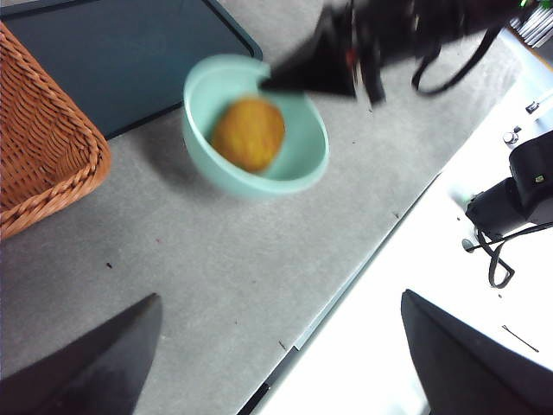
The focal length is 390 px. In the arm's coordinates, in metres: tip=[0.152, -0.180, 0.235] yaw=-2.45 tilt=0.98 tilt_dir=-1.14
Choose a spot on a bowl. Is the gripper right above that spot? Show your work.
Bowl: pixel (221, 78)
Spot straight below the gripper: (180, 397)
Offset right in the image ≈ -0.011 m, after correcting for the viewing angle (in raw pixels, the point is right of the landing spot)
Offset up in the image ≈ 0.239 m
Image right, in the arm's axes = (cos(yaw), sin(yaw)) = (cos(-2.45), sin(-2.45)) = (-0.770, -0.638)
Image up, in the arm's axes = (-sin(yaw), cos(yaw)) = (0.638, -0.770)
Move = offset right · image right + offset up · image up = -0.011 · (-0.770, -0.638) + 0.239 · (0.638, -0.770) = (0.161, -0.177) m
Target = tip + move = (0.152, -0.180) + (0.161, -0.177) = (0.313, -0.357) m
Distance to move = √(0.161² + (-0.177)²) = 0.239 m
Lined up (within 0.02 m)? 0.239 ≥ 0.02, so no
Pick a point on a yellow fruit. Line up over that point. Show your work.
Yellow fruit: pixel (248, 133)
Spot straight below the gripper: (180, 397)
Offset right in the image ≈ 0.019 m
Offset up in the image ≈ 0.197 m
Image right, in the arm's axes = (cos(yaw), sin(yaw)) = (cos(-2.45), sin(-2.45)) = (-0.770, -0.638)
Image up, in the arm's axes = (-sin(yaw), cos(yaw)) = (0.638, -0.770)
Move = offset right · image right + offset up · image up = 0.019 · (-0.770, -0.638) + 0.197 · (0.638, -0.770) = (0.111, -0.164) m
Target = tip + move = (0.152, -0.180) + (0.111, -0.164) = (0.263, -0.344) m
Distance to move = √(0.111² + (-0.164)²) = 0.198 m
Lined up before moving (within 0.02 m)? 0.198 ≥ 0.02, so no
